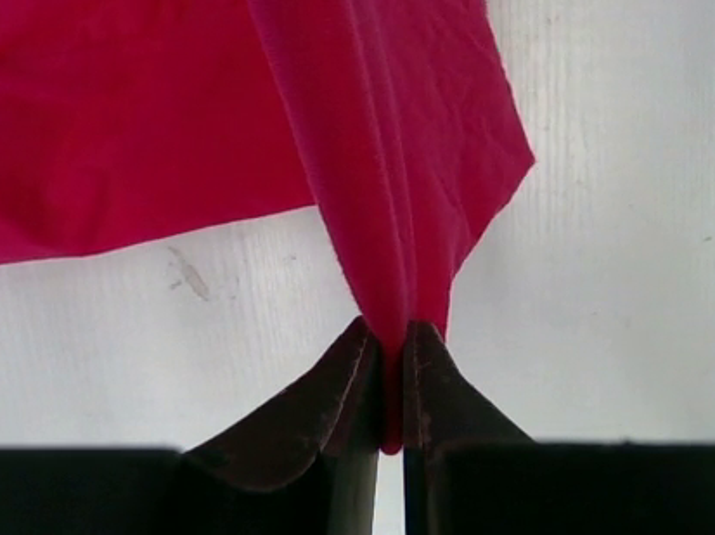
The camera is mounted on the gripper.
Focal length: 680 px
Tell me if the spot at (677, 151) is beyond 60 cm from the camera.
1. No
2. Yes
1. No
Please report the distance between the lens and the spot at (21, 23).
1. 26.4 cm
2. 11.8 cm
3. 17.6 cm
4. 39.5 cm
1. 26.4 cm
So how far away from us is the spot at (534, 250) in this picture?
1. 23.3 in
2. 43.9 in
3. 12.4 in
3. 12.4 in
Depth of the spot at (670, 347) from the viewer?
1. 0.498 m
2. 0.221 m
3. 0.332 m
3. 0.332 m
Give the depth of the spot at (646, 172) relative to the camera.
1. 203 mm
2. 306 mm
2. 306 mm
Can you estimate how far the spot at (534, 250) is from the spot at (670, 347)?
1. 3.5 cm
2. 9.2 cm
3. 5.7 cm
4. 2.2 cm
2. 9.2 cm
